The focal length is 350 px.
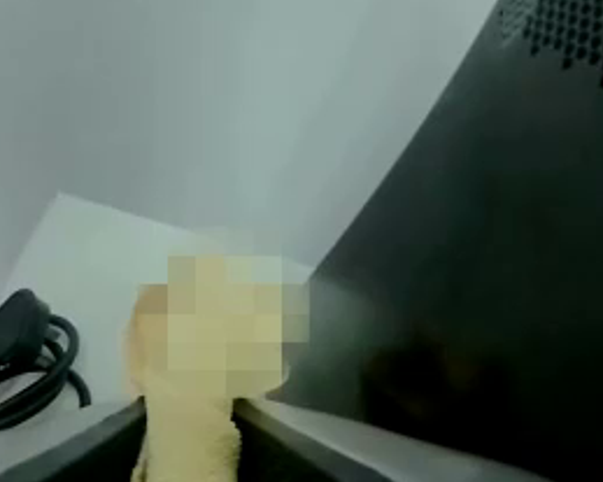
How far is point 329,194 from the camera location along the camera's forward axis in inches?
16.53

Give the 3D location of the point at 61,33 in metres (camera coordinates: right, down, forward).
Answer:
(-0.210, -0.197, 0.243)

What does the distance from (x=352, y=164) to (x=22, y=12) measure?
37.6 centimetres

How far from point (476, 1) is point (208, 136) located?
1.003ft

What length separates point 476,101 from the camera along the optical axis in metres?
0.120

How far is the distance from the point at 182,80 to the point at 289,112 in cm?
11.2

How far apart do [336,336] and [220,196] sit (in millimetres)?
280

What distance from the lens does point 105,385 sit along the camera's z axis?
0.532 ft

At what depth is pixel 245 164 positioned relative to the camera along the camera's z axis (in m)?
0.376

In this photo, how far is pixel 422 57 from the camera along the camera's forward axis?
0.339 m

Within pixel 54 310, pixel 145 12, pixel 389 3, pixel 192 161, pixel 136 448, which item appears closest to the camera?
pixel 136 448

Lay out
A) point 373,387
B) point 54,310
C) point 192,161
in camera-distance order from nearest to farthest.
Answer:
point 373,387
point 54,310
point 192,161

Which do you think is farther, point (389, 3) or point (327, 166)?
point (327, 166)

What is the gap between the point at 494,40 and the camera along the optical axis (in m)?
0.117

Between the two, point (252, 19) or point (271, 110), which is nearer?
point (252, 19)

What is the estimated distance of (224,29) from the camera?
0.931 feet

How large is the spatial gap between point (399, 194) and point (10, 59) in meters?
0.364

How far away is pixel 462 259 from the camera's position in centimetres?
10.8

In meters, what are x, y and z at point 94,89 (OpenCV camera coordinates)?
(-0.195, -0.152, 0.285)

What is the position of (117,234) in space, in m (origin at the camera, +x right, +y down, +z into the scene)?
(-0.140, -0.005, 0.244)

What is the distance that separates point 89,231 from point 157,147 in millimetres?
144

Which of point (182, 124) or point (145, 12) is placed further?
point (182, 124)

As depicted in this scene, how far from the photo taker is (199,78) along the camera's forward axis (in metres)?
0.306
